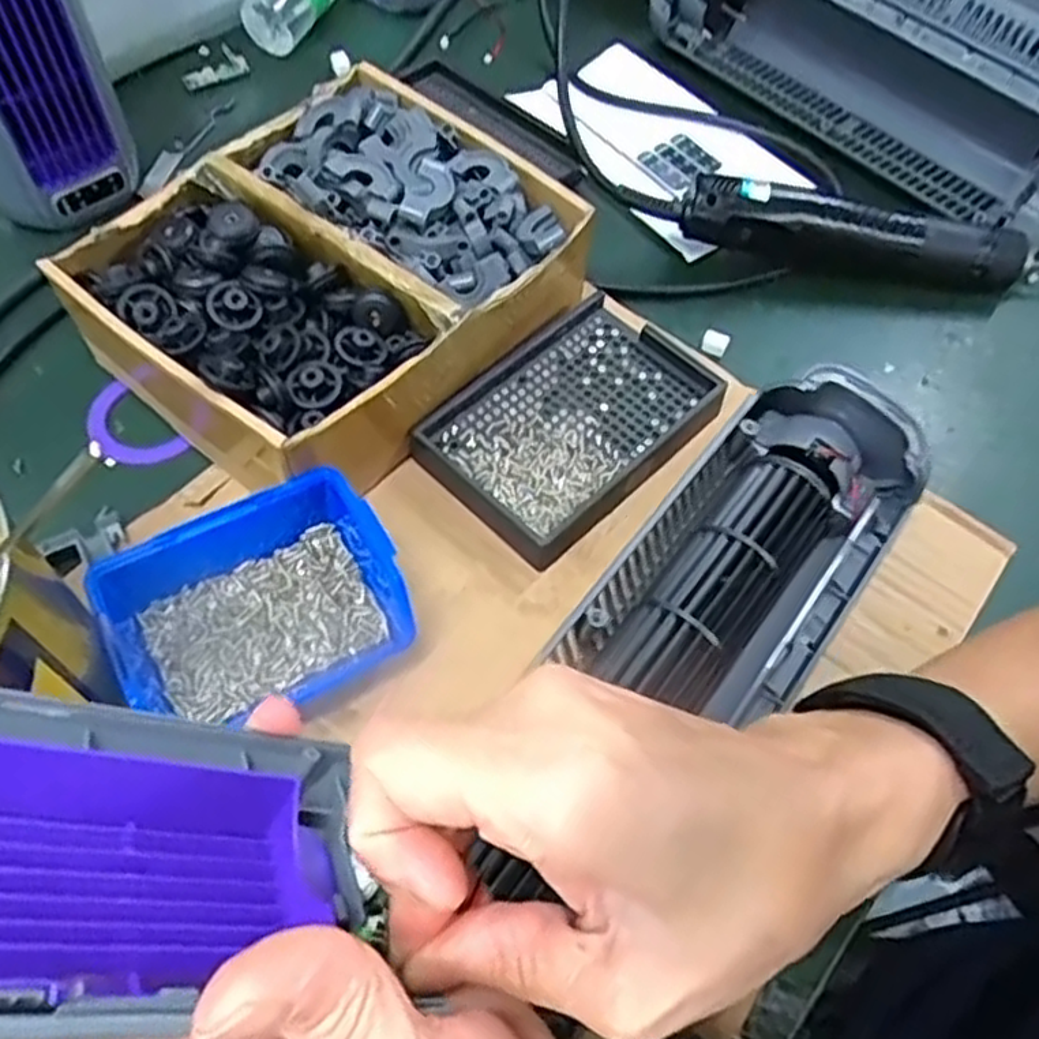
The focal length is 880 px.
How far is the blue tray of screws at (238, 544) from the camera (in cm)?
36.2
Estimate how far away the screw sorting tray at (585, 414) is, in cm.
44.1
